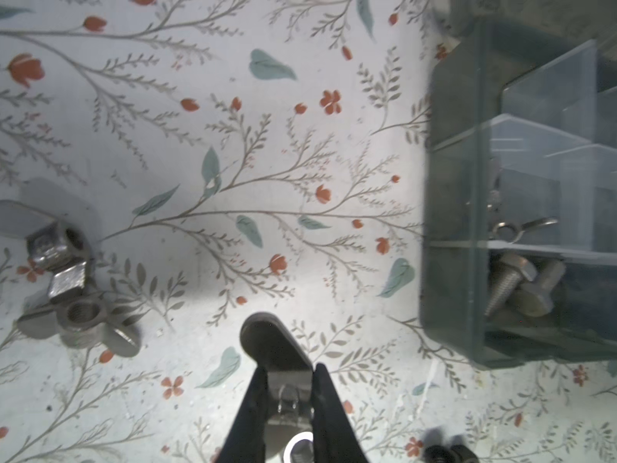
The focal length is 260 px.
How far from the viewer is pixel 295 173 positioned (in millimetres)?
171

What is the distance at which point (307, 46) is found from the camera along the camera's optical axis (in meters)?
0.177

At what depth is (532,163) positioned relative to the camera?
21.1 centimetres

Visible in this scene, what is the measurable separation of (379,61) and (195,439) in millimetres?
262

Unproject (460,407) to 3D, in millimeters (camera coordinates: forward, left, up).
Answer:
(208, -115, -126)

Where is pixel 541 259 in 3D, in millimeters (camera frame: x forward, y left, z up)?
(235, -196, -22)

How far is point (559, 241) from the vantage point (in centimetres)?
18.4

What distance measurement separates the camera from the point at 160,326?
0.463 feet

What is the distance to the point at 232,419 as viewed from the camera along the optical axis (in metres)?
0.152

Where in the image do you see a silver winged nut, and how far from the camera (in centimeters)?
(270, 344), 9.0 centimeters

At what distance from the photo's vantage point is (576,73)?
18.3 cm

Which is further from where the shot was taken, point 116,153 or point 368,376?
point 368,376

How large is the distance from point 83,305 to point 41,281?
0.029 metres

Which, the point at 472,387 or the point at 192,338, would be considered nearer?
the point at 192,338

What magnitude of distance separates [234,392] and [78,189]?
13.8 cm

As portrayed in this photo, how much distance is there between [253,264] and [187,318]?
0.048m

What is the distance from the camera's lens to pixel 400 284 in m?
0.195

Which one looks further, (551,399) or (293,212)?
(551,399)
